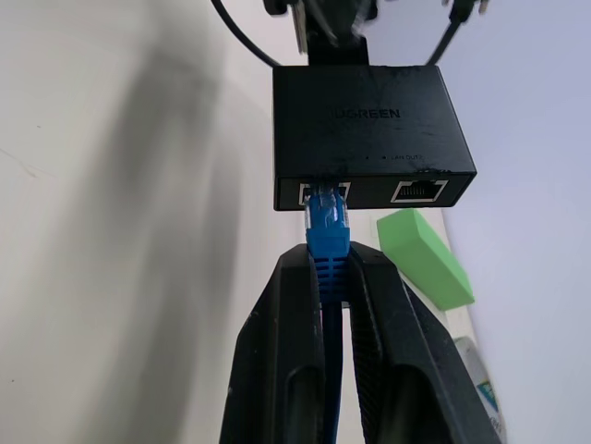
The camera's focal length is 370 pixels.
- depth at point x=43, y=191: 6 in.
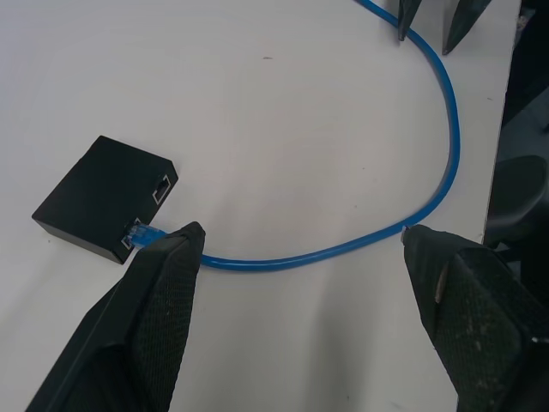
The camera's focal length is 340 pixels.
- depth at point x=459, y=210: 8 in.
